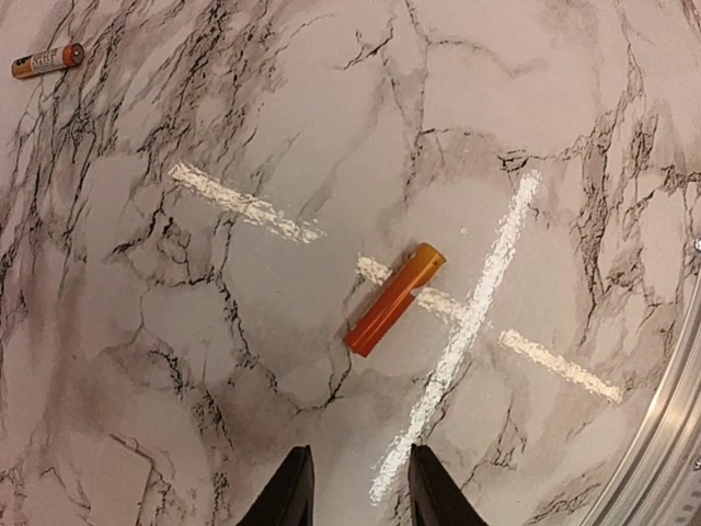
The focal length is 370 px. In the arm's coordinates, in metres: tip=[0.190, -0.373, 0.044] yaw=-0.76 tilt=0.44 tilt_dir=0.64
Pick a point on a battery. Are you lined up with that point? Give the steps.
Battery: pixel (77, 54)
Spot straight below the gripper: (353, 417)
Offset right in the picture ≈ -0.121 m
Offset up in the picture ≈ 0.151 m
Picture right, in the arm's axes = (cos(yaw), sin(yaw)) = (cos(-0.76), sin(-0.76)) = (0.725, -0.689)
Picture up, in the arm's axes = (-sin(yaw), cos(yaw)) = (0.689, 0.725)
Move = offset right × picture right + offset up × picture up = -0.121 × (0.725, -0.689) + 0.151 × (0.689, 0.725) = (0.016, 0.193) m
Goal = tip + move = (0.190, -0.373) + (0.016, 0.193) = (0.206, -0.180) m
Length of the move = √(0.016² + 0.193²) = 0.194 m
Lined up (within 0.02 m)? 0.194 ≥ 0.02, so no
